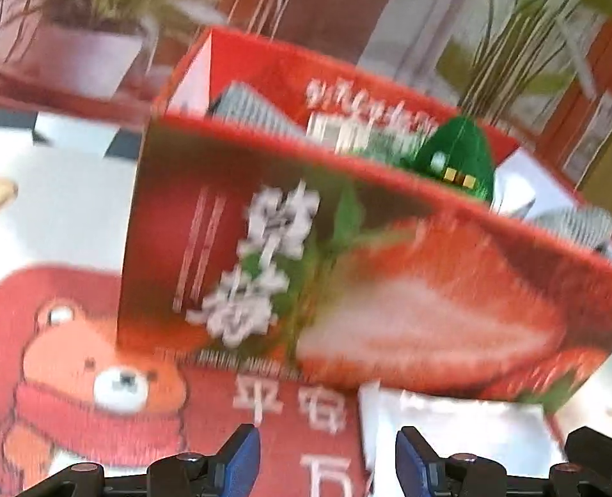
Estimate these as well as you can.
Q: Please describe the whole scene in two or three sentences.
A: An open red box decorated with strawberries and white Chinese characters stands in the middle of the scene, with a shiny green object and grey textured items visible inside it. A red mat with a cartoon bear and a flat white item lie in front of it, and potted plants appear in the background. Dark gripper fingers are visible along the bottom edge.
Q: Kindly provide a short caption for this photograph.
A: An open strawberry-printed box beside a red cartoon bear mat.
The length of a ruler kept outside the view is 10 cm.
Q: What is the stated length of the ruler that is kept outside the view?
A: 10 cm
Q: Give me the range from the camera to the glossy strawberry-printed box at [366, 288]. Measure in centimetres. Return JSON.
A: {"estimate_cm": 21.4}
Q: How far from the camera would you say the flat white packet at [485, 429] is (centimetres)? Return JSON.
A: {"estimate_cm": 25.0}
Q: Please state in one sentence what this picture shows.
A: The picture shows an open red box printed with strawberries, holding several items and standing on a surface partly covered by a red mat with a cartoon bear, with gripper fingers at the lower edge.
